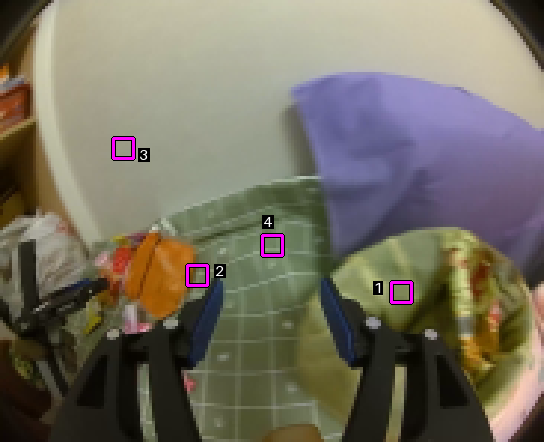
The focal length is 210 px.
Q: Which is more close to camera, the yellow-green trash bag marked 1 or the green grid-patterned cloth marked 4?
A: yellow-green trash bag
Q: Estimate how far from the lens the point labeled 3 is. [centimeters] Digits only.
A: 33.3
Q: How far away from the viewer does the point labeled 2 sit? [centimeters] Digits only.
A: 38.4
